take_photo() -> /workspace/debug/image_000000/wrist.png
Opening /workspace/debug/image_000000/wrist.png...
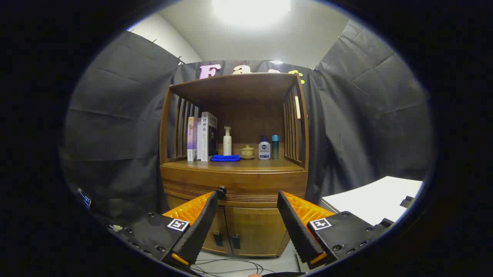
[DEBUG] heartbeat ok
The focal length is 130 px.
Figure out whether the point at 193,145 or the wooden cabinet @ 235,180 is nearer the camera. Between the point at 193,145 and the wooden cabinet @ 235,180, the nearer to the camera turns out to be the wooden cabinet @ 235,180.
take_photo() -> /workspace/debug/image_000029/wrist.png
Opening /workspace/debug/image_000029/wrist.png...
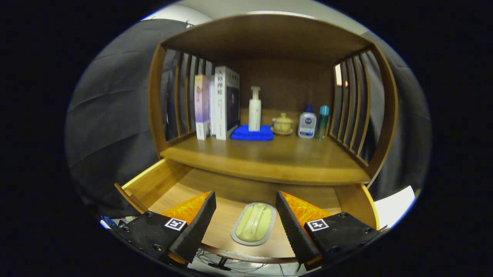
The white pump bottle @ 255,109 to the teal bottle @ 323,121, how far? The white pump bottle @ 255,109 and the teal bottle @ 323,121 sit about 10.0 inches from each other.
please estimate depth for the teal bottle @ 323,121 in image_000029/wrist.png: The range from the camera to the teal bottle @ 323,121 in image_000029/wrist.png is 15.7 inches.
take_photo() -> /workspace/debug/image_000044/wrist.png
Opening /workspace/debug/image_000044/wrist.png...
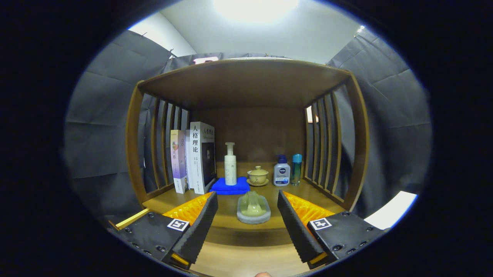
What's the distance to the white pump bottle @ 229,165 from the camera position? The distance from the camera to the white pump bottle @ 229,165 is 17.5 inches.
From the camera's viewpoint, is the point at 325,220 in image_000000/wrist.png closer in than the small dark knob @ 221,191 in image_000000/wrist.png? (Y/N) Y
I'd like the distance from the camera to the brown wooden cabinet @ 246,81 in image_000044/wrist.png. The depth at the brown wooden cabinet @ 246,81 in image_000044/wrist.png is 11.4 inches.
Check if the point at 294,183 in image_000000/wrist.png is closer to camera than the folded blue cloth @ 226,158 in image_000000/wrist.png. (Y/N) Y
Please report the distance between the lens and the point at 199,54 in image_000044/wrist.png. The photo places the point at 199,54 in image_000044/wrist.png at a depth of 40.6 inches.
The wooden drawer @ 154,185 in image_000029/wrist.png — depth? The depth of the wooden drawer @ 154,185 in image_000029/wrist.png is 9.6 inches.
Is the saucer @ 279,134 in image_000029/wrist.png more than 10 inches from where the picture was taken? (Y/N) Y
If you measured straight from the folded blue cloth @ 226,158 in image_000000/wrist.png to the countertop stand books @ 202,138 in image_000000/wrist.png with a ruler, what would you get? As the crow flies, the folded blue cloth @ 226,158 in image_000000/wrist.png to the countertop stand books @ 202,138 in image_000000/wrist.png is 6.4 inches.
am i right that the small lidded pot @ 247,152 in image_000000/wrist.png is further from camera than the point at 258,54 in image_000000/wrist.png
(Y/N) N
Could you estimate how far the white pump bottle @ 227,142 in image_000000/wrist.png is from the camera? The white pump bottle @ 227,142 in image_000000/wrist.png lies at roughly 25.9 inches from the camera.
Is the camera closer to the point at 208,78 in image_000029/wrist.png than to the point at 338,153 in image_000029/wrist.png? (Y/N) N
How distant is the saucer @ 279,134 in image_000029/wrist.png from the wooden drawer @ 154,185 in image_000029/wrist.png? The real-world distance between the wooden drawer @ 154,185 in image_000029/wrist.png and the saucer @ 279,134 in image_000029/wrist.png is approximately 17.8 inches.
